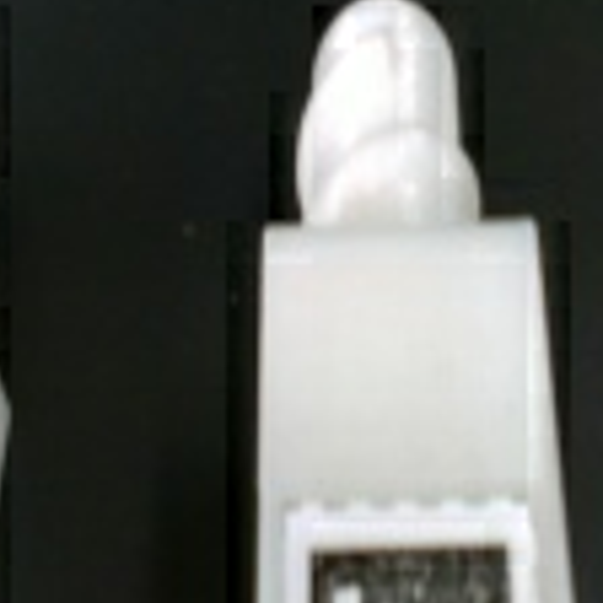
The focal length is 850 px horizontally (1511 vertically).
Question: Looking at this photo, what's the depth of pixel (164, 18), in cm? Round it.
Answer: about 14 centimetres

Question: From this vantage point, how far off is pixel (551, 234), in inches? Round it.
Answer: about 5 inches

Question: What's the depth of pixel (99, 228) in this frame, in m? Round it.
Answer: about 0.13 metres

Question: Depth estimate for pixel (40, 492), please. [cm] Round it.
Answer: about 12 centimetres

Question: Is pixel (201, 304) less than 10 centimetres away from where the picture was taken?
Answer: no

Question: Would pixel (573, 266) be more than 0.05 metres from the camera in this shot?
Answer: yes

